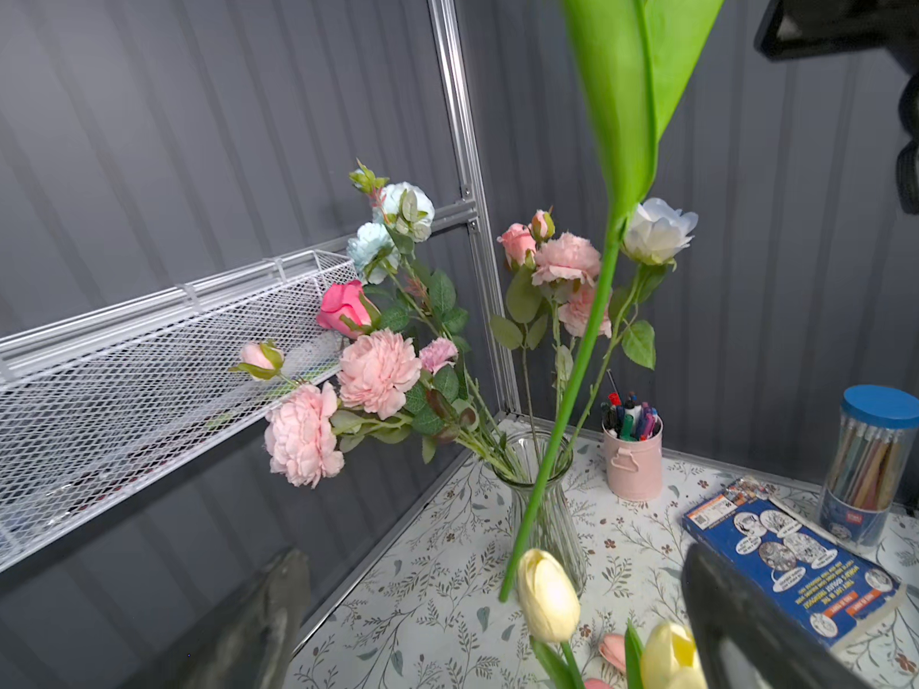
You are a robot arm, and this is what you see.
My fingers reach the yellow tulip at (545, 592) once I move 3cm to the right, 12cm down and 7cm forward.
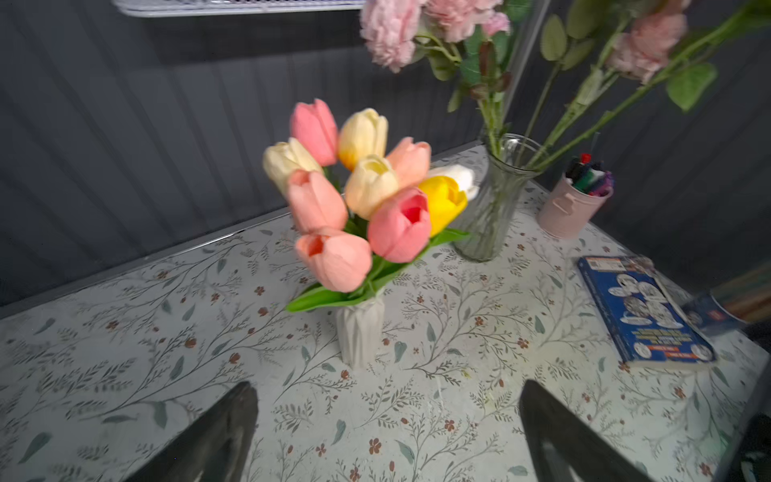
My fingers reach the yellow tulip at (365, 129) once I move 1cm to the left, 7cm up and 13cm forward.
